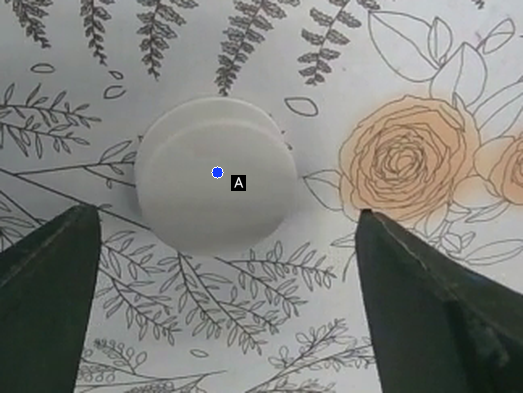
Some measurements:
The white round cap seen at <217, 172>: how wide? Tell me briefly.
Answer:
Around 3.7 centimeters, I'd say.
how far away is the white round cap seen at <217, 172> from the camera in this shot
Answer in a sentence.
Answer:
The camera is 15.1 centimeters from the white round cap seen at <217, 172>.
